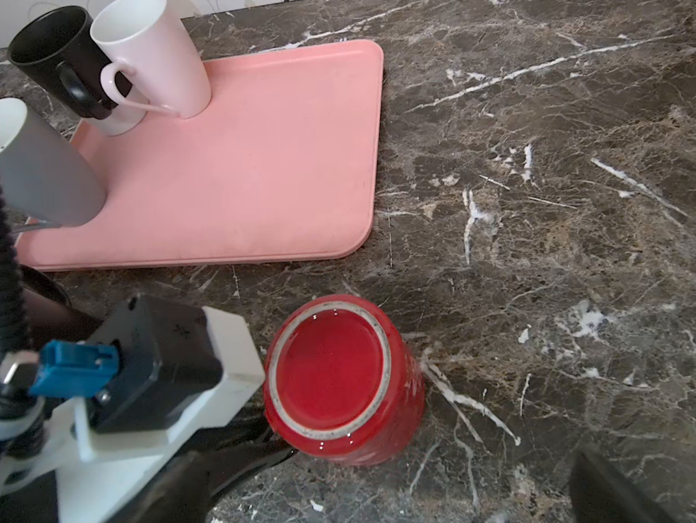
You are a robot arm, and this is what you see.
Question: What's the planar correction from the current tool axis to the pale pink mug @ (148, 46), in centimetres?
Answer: left 23.6 cm, up 9.2 cm

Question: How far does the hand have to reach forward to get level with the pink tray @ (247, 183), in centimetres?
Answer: ~31.7 cm

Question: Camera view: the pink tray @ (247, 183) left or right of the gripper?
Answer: left

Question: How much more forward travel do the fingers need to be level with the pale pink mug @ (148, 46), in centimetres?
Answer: ~35.1 cm

